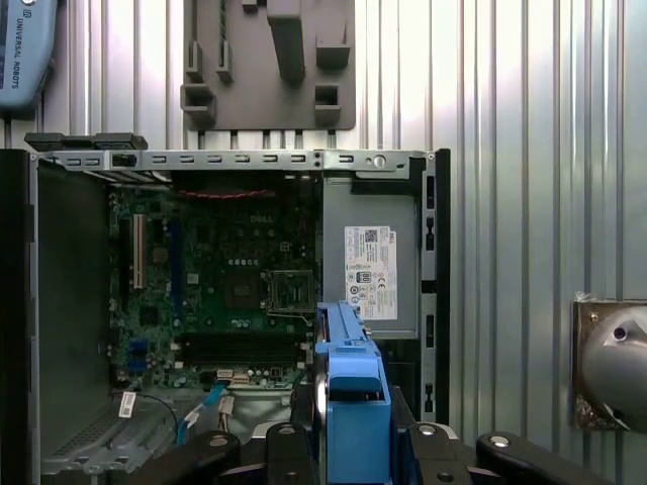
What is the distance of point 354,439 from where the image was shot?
5.01 inches

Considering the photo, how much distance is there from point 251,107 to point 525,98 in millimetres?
338

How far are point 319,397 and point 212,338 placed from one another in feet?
1.174

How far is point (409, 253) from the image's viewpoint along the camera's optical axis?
331mm

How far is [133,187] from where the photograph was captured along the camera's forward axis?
467mm

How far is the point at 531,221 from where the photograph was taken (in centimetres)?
49.2

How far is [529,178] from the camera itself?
0.491 metres

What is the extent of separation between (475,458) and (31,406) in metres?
0.357

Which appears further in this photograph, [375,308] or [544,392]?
[544,392]

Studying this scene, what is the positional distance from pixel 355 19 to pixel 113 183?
0.352m

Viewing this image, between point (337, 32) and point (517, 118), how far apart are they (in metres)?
0.245

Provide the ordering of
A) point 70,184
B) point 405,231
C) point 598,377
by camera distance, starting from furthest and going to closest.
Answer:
point 598,377 > point 70,184 > point 405,231

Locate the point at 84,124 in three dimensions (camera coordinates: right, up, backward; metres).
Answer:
(-0.296, 0.152, -0.489)

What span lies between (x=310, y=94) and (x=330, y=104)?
0.033 m

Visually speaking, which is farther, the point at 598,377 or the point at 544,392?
the point at 544,392

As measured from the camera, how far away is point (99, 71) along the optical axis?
489 millimetres

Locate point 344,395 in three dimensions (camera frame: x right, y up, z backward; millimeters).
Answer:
(7, -50, -134)

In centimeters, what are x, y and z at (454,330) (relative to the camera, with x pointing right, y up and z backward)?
(16.2, -10.3, -49.4)

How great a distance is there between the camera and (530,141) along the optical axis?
19.35 inches

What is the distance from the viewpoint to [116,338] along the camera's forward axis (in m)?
0.467

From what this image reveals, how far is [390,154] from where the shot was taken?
1.039 ft

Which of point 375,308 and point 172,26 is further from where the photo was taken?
point 172,26

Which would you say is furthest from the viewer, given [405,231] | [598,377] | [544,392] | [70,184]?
[544,392]
